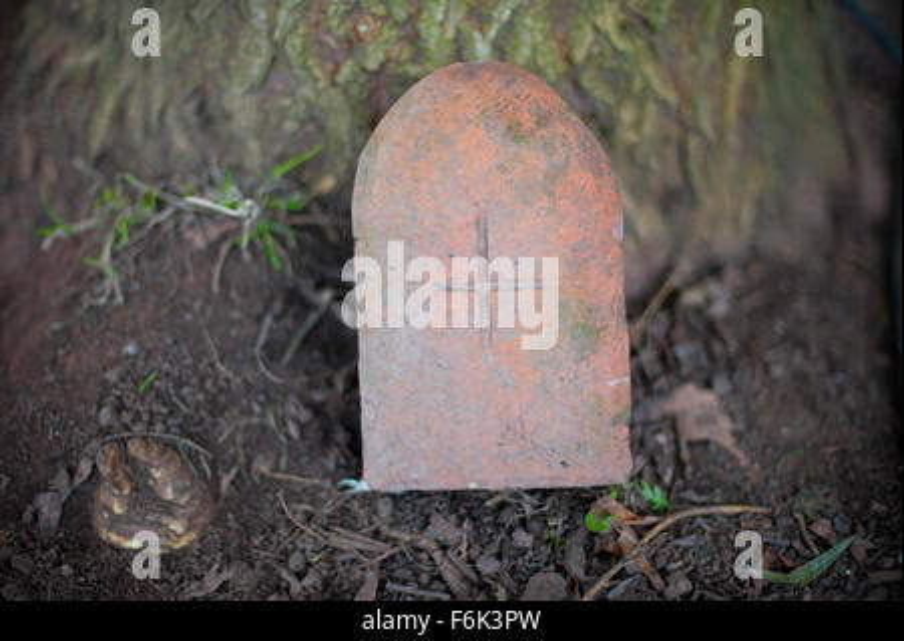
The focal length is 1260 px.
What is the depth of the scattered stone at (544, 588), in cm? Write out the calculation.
Opposite edges: (523, 590), (567, 590)
Real size parallel to the image plane ≈ 2.1 cm
Apparent size = 567 - 523 = 44 px
Depth = focal length * real size / apparent size = 1260 * 2.1 / 44 = 60.1 cm
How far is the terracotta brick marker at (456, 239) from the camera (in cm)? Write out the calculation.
Opposite edges: (480, 61), (499, 489)
Real size parallel to the image plane ≈ 20.3 cm
Apparent size = sqrt((499 - 480)^2 + (489 - 61)^2) = 428 px
Depth = focal length * real size / apparent size = 1260 * 20.3 / 428 = 59.8 cm
